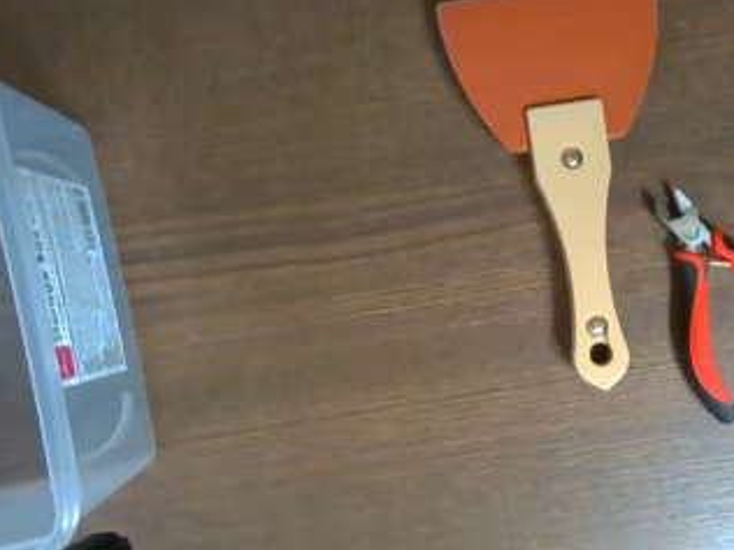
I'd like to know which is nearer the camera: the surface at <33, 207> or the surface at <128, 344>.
surface at <33, 207>
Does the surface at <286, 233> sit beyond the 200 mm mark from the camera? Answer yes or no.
Yes
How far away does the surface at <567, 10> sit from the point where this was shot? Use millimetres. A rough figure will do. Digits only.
331
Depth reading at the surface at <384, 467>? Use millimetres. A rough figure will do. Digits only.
357
